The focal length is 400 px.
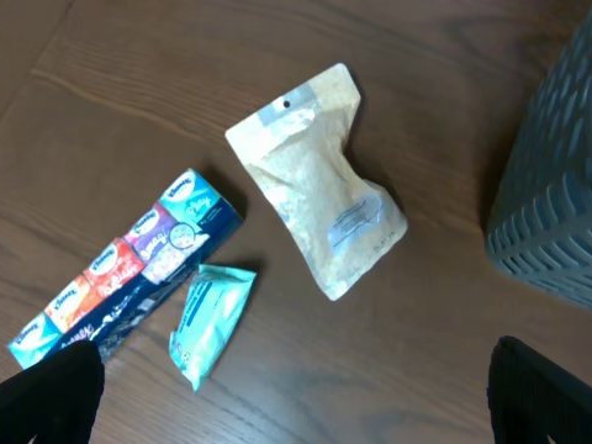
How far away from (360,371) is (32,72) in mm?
586

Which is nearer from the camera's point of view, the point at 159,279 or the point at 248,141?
the point at 159,279

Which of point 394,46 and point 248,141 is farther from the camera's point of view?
point 394,46

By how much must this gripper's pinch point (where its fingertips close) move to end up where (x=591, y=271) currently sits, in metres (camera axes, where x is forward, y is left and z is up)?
(0.181, -0.201, 0.001)

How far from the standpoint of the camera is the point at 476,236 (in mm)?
446

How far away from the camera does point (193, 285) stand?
40.8cm

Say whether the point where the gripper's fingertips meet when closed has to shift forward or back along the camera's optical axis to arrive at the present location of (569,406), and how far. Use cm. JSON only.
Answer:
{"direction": "back", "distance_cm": 2.4}

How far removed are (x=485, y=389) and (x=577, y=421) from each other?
15.25 inches

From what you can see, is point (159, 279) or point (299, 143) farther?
point (299, 143)

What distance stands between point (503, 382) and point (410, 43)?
1.658ft

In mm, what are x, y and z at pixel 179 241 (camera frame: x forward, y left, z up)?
(401, 119, -20)

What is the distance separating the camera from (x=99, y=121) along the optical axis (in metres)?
0.511

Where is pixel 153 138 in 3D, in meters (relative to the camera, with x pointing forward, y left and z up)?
(0.500, 0.183, 0.106)

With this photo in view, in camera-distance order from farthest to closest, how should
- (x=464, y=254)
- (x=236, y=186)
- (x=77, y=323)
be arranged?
(x=236, y=186), (x=464, y=254), (x=77, y=323)

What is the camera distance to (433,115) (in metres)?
0.486

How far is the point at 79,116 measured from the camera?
51.5cm

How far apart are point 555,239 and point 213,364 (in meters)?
0.331

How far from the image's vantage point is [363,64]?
51.0 centimetres

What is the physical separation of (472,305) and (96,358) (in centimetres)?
40.9

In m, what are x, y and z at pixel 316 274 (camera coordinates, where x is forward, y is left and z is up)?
(0.435, -0.021, -0.056)

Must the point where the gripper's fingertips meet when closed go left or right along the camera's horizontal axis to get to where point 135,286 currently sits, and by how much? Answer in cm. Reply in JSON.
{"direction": "left", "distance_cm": 15.4}

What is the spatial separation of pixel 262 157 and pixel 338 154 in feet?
0.321

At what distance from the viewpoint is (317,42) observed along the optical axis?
52.3 centimetres

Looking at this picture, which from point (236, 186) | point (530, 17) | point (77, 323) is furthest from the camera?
point (530, 17)

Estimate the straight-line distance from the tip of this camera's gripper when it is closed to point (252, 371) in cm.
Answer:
35.2

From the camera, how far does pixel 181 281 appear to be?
440 millimetres

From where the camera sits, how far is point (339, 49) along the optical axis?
1.699 feet
